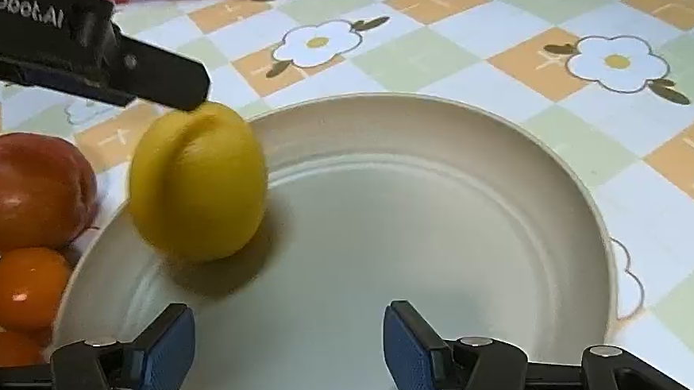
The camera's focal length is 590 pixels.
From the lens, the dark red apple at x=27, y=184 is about 0.247 metres away.
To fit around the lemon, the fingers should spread 0.052 metres.
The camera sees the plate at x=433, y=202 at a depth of 0.231 metres.
